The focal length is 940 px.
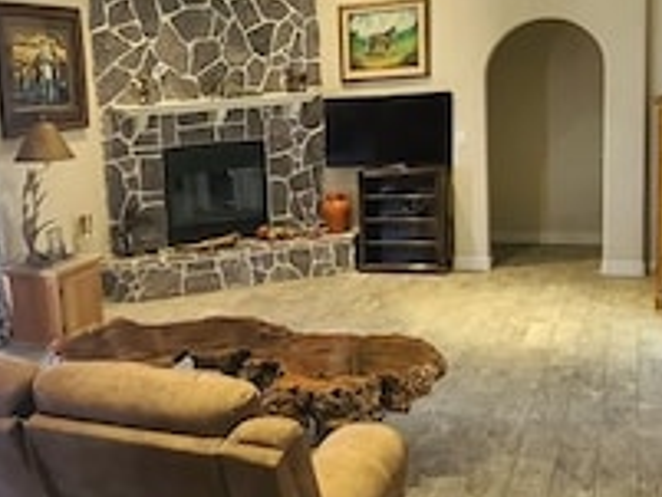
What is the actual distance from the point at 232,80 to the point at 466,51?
1954 mm

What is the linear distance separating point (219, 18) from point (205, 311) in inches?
106

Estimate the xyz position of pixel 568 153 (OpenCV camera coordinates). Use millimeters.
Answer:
(2067, -876, 9196)

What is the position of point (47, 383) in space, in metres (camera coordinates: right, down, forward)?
(-0.77, 0.37, 2.47)

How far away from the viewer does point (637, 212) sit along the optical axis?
794 cm

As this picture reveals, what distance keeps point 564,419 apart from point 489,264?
11.9 ft

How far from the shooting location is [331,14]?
27.0 feet

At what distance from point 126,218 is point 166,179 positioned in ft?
1.59

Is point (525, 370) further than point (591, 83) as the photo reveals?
No

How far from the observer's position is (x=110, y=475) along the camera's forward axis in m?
2.37

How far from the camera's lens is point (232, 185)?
8.35 m

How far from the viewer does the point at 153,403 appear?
2.35 meters

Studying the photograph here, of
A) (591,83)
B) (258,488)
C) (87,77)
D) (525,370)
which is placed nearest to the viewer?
(258,488)

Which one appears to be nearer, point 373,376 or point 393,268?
point 373,376

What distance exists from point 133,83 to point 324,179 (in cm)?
186

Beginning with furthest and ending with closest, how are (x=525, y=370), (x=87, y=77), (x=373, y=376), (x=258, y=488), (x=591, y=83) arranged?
(x=591, y=83)
(x=87, y=77)
(x=525, y=370)
(x=373, y=376)
(x=258, y=488)

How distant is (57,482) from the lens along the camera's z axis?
249 cm

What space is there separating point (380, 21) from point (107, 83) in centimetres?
236

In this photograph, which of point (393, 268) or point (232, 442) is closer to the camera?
point (232, 442)

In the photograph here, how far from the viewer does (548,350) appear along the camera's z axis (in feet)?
19.5

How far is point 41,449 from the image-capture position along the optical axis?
242 centimetres

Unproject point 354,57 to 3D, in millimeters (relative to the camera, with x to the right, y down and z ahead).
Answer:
(145, -1634, 8238)

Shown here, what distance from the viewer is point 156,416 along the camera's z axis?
2325 millimetres
